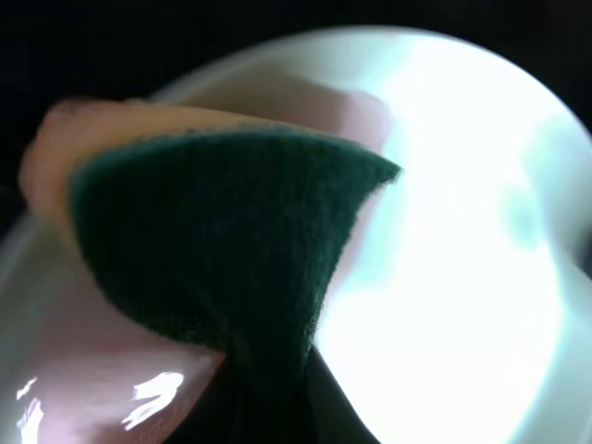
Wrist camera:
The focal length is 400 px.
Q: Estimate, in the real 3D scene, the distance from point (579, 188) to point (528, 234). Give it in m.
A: roughly 0.019 m
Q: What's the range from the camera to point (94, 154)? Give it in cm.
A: roughly 7.6 cm
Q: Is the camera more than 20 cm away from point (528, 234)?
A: no
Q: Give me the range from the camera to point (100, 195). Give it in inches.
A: roughly 3.1 in
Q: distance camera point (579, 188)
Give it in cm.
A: roughly 12.1 cm
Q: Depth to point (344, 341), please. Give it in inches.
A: roughly 4.5 in
